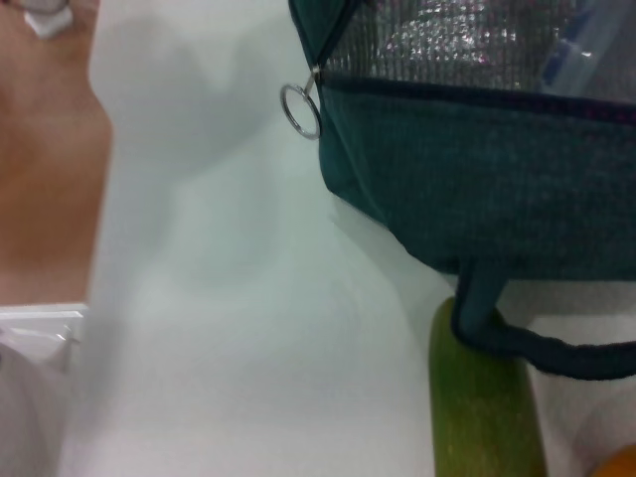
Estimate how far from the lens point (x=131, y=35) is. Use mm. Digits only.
385
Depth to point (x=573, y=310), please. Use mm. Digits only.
305
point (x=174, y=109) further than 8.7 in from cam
yes
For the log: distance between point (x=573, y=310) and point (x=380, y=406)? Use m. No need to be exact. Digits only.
0.11
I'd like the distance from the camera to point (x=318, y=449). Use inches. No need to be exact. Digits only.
11
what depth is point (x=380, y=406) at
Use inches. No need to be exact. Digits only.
11
